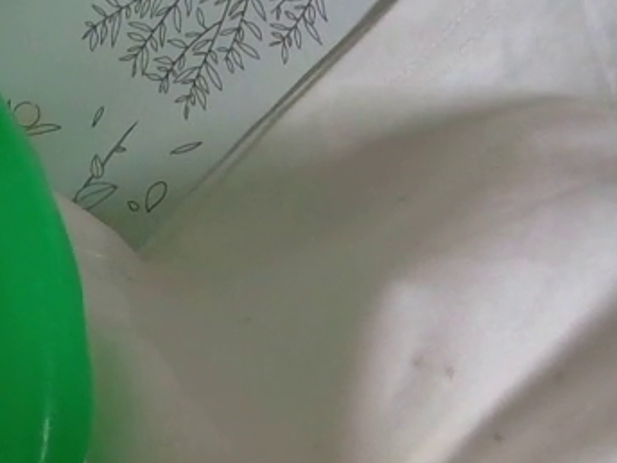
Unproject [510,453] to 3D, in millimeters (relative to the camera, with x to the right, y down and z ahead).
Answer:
(45, 50, 152)

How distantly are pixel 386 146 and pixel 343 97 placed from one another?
0.058 ft

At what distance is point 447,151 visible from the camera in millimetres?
178

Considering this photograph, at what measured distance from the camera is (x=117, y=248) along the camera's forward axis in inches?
7.17

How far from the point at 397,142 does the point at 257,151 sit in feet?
0.121

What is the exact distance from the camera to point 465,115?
0.597ft

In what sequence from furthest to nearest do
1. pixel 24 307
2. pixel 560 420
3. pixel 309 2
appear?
pixel 309 2, pixel 560 420, pixel 24 307

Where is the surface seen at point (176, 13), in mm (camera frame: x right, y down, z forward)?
(-36, -60, 199)

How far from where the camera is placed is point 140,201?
0.190 m

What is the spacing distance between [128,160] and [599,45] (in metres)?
0.128

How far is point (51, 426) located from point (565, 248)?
124 millimetres

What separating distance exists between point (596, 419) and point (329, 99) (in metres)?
0.104

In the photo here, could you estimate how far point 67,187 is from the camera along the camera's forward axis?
0.192 m

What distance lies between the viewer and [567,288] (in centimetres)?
16.2

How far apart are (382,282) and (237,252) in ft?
0.132

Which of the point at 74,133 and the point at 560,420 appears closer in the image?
the point at 560,420

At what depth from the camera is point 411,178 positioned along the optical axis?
0.579ft

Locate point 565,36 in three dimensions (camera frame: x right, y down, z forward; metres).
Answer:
(0.068, -0.051, 0.185)

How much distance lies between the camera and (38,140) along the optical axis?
0.643 feet

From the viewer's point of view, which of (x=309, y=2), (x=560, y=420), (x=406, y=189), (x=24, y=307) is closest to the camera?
(x=24, y=307)

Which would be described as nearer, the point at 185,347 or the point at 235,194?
the point at 185,347

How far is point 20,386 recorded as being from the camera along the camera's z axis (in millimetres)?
86

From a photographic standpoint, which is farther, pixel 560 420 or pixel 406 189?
pixel 406 189
